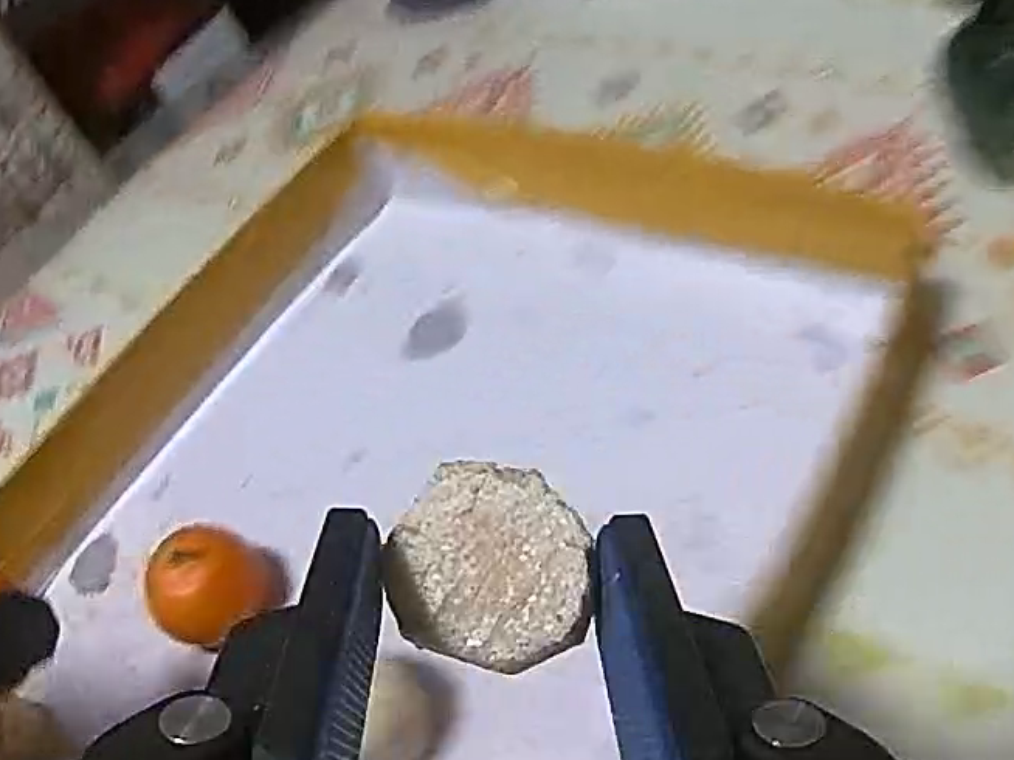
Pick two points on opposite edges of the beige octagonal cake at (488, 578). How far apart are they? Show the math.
True size ≈ 2.7 cm
Edges: (486, 670), (491, 461)
Size in pixels = √((491 - 486)² + (670 - 461)²) = 209 px
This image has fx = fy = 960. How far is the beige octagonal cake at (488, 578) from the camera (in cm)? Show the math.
Depth = focal length · true size / size in pixels = 960 · 2.7 / 209 = 12.4 cm
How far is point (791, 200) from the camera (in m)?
0.273
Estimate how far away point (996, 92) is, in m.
0.282
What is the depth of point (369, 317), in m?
0.349
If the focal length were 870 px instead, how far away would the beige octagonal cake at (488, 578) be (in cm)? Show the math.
Depth = focal length · true size / size in pixels = 870 · 2.7 / 209 = 11.2 cm
